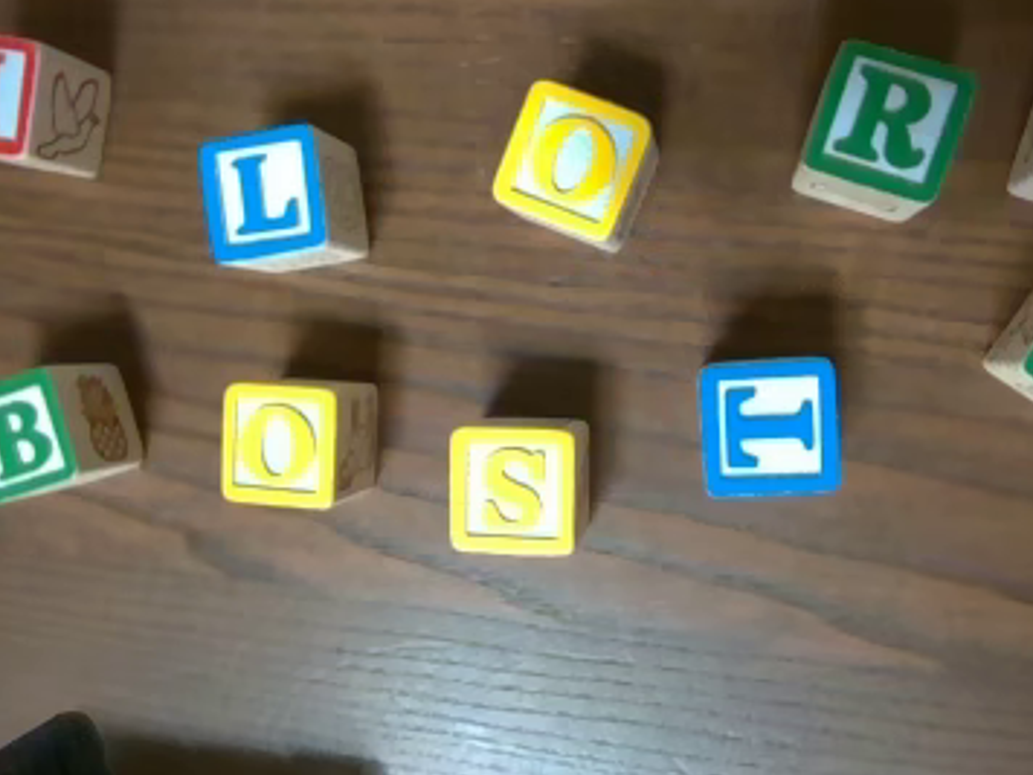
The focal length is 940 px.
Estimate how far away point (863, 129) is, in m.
0.205
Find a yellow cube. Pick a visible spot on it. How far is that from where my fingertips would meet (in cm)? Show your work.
Where the fingertips would meet: pixel (557, 768), depth ≈ 9.5 cm
Yellow cube: pixel (578, 166), depth ≈ 21.6 cm
Ahead = object depth − fingertip depth = 21.6 − 9.5 = 12.1 cm
Right of the fingertips ≈ 0.5 cm
Down from the fingertips ≈ -9.3 cm
Total distance = √(ahead² + right² + down²) = √(12.1² + 0.5² + (-9.3)²) = 15.3 cm
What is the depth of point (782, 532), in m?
0.245
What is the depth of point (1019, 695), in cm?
23.8
